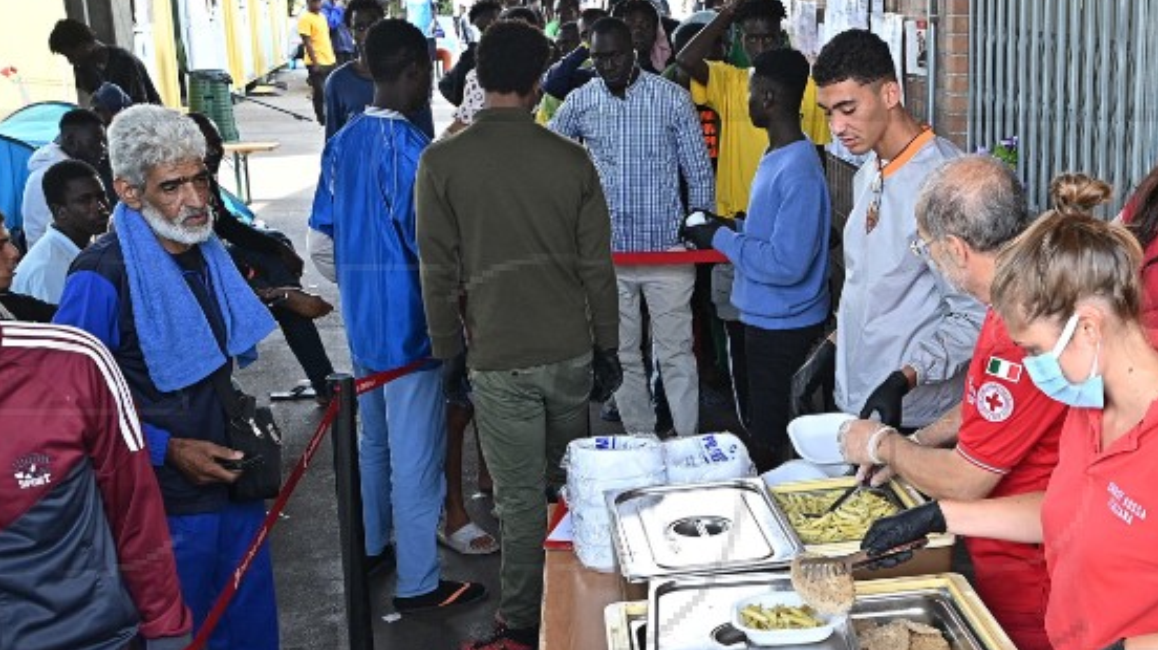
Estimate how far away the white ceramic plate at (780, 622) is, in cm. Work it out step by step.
Edge pixels: (731, 619), (844, 619)
Actual size ≈ 21.6 cm
Size in pixels = 844 − 731 = 113 px
Focal length ≈ 1400 px
Distance = focal length × actual size ÷ size in pixels = 1400 × 21.6 ÷ 113 = 267.6 cm
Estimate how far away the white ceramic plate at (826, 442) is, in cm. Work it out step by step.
Edge pixels: (793, 418), (857, 418)
Actual size ≈ 16.7 cm
Size in pixels = 857 − 793 = 64 px
Distance = focal length × actual size ÷ size in pixels = 1400 × 16.7 ÷ 64 = 365.3 cm
